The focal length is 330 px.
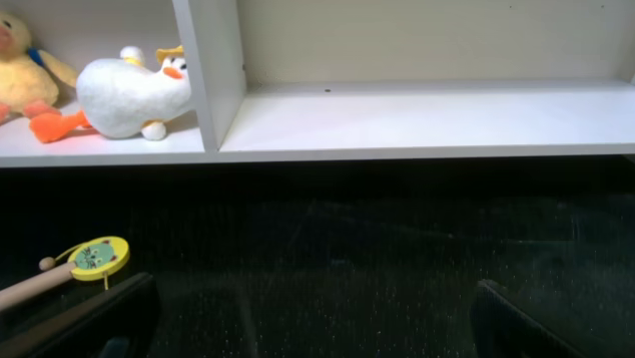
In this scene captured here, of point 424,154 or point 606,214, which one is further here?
point 606,214

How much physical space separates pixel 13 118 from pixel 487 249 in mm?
530

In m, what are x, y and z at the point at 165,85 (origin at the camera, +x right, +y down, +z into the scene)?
(-0.143, -0.088, 0.308)

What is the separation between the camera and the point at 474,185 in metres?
0.398

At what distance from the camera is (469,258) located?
0.994ft

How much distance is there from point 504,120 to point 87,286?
0.439 meters

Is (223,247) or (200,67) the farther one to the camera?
(223,247)

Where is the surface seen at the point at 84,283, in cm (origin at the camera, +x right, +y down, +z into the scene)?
(-20.7, 9.3, 28.7)

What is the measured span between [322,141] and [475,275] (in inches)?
7.22

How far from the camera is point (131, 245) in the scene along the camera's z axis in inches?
12.82

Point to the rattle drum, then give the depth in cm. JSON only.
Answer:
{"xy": [85, 260], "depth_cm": 29.4}

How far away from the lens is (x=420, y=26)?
42.3 centimetres

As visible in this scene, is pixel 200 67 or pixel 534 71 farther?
pixel 534 71

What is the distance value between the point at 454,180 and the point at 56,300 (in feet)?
1.393

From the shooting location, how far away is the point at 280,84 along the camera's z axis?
460mm

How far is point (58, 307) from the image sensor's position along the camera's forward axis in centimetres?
26.7

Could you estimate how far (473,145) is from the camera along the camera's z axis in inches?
12.34

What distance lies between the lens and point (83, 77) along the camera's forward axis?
310mm
